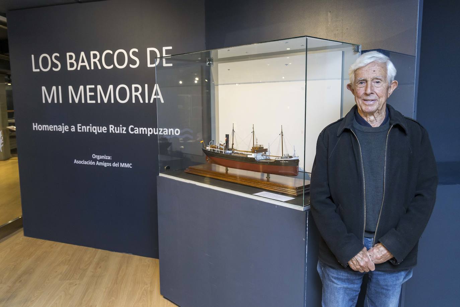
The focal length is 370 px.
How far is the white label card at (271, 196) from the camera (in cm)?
199.0
